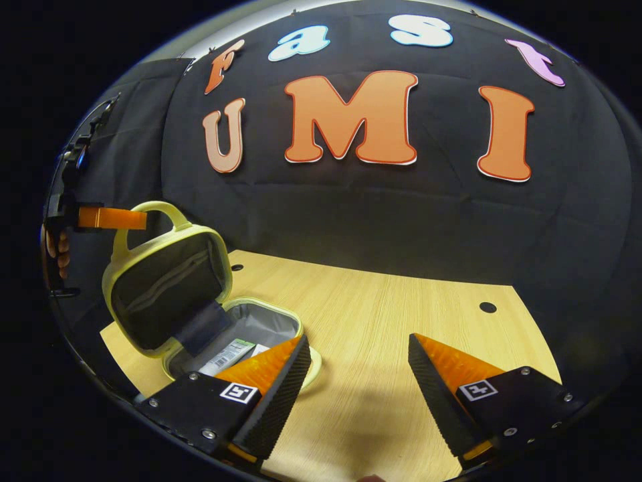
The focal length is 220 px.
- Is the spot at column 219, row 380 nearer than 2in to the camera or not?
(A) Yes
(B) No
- B
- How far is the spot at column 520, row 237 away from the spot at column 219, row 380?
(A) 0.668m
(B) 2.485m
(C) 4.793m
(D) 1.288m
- A
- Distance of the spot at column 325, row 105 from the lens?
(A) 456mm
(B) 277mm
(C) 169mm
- A
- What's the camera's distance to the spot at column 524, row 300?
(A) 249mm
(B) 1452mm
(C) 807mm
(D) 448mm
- D
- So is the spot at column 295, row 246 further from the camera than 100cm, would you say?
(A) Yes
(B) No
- B
